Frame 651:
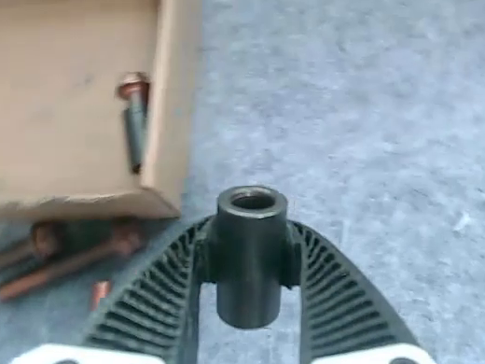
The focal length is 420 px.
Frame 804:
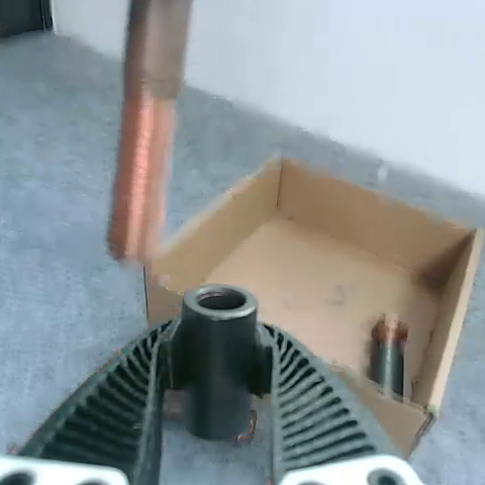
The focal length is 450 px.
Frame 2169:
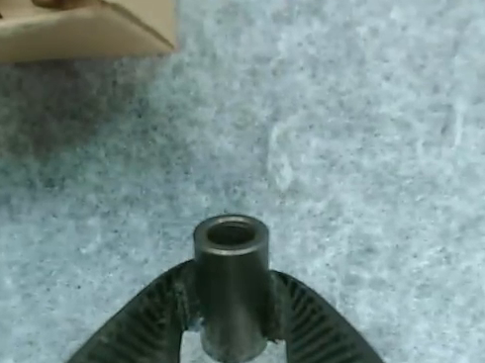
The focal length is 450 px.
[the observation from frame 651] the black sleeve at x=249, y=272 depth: 11.0 cm
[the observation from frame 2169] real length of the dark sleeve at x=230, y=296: 3.9 cm
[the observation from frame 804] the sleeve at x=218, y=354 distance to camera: 10.6 cm
